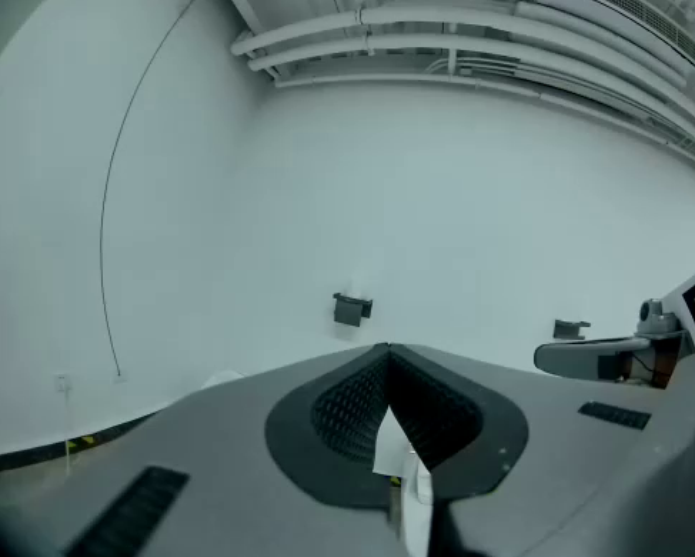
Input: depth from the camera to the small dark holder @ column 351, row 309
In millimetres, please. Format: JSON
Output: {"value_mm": 1046}
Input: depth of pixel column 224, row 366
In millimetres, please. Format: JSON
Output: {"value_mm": 1350}
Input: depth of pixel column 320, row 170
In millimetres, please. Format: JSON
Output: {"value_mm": 1217}
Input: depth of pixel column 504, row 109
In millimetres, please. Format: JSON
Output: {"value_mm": 894}
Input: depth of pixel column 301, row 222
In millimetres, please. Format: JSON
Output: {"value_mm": 1233}
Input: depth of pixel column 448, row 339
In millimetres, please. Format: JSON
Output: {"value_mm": 996}
